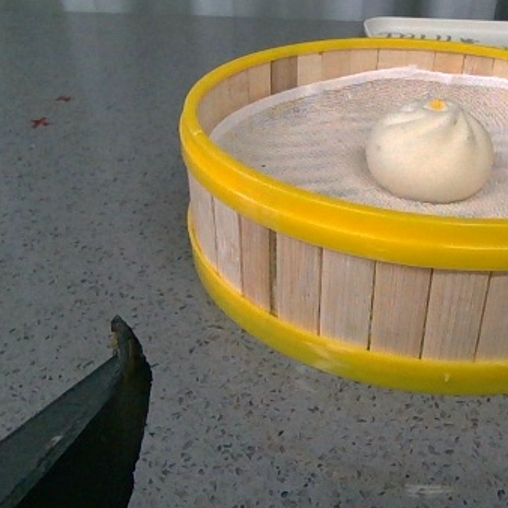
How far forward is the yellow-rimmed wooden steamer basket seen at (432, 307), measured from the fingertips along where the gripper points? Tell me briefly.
The yellow-rimmed wooden steamer basket is 0.073 m ahead.
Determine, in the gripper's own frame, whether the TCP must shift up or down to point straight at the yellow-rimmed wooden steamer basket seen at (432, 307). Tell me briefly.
It's down in the gripper's frame.
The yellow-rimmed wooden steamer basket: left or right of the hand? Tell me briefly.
Right, as far as I can tell.
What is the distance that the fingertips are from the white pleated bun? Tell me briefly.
0.164 m away.
